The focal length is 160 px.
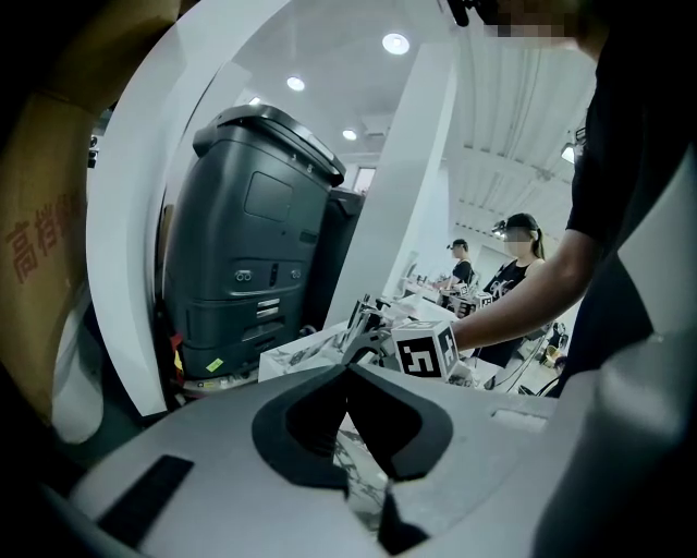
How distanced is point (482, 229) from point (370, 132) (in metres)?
3.717

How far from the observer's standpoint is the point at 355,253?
2.549 ft

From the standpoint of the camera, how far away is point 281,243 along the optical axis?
544 millimetres

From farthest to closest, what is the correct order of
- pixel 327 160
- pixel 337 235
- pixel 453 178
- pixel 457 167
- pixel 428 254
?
pixel 428 254 > pixel 453 178 > pixel 457 167 > pixel 337 235 > pixel 327 160

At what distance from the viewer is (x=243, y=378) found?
53.5 cm

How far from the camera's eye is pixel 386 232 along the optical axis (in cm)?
69.5

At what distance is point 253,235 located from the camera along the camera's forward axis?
1.456 ft

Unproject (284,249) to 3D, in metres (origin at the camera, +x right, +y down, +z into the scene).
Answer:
(-0.229, -0.109, 0.565)

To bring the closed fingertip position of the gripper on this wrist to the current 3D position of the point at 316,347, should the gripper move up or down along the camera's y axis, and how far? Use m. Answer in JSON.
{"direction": "down", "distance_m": 0.104}

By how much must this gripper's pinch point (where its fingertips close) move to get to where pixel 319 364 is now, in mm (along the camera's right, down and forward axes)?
(-73, 140, 235)

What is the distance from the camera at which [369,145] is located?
2757 millimetres

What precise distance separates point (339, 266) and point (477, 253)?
194.78 inches

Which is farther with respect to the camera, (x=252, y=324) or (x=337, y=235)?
(x=337, y=235)

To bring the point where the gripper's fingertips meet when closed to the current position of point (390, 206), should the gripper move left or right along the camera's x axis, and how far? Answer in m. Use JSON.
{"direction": "right", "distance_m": 0.178}

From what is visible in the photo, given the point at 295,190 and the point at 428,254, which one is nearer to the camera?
the point at 295,190

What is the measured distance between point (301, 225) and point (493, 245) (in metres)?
5.445

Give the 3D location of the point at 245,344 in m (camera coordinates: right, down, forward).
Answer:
(-0.393, 0.251, 0.545)

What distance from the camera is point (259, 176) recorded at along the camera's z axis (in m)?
0.385

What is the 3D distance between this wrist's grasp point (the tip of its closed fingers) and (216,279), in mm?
488

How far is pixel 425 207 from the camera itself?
73.6 centimetres

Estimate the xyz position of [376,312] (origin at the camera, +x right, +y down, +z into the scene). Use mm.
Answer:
(67, 79, 385)

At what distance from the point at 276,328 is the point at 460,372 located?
2.392 feet

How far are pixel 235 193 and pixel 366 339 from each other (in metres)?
0.475

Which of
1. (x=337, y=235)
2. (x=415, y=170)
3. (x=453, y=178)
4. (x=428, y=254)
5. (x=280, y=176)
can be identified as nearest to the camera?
(x=280, y=176)

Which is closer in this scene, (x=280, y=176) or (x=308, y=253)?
(x=280, y=176)

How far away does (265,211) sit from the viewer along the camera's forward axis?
0.445 m

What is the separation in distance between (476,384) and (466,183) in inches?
140.72
